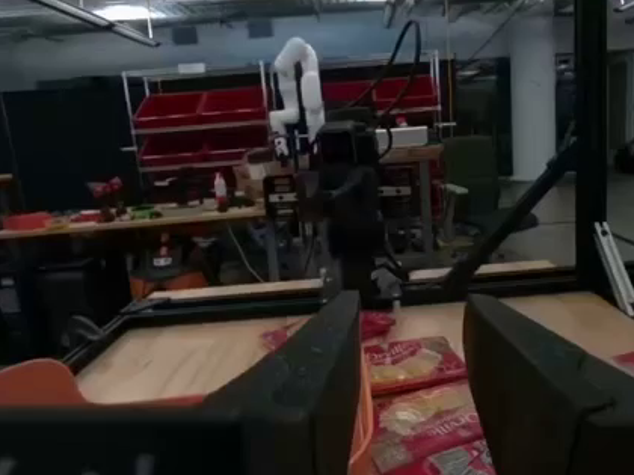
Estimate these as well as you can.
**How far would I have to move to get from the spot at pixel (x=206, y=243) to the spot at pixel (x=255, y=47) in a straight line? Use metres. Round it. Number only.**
2.7

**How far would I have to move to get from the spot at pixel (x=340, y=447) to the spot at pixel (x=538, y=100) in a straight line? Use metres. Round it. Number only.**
5.1

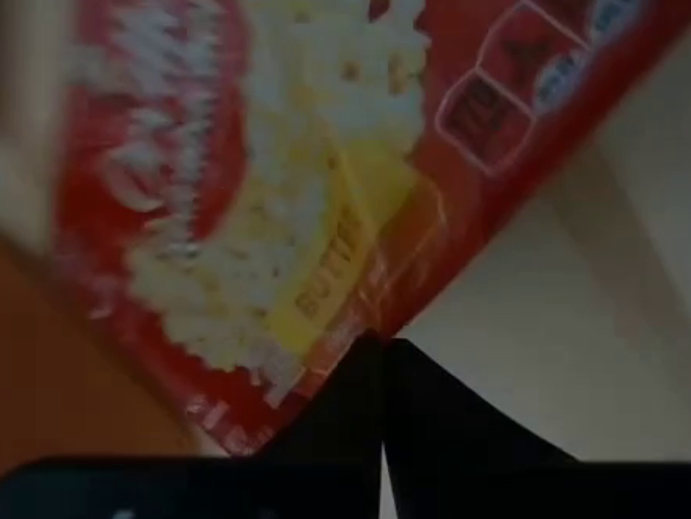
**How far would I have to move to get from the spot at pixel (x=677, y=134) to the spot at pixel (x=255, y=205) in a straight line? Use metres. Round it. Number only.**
0.1

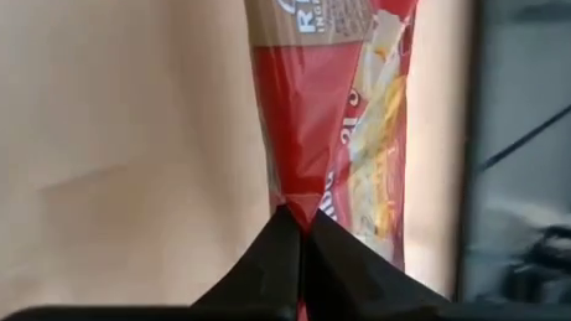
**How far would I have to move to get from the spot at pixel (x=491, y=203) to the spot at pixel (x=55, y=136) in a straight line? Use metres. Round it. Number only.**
0.4

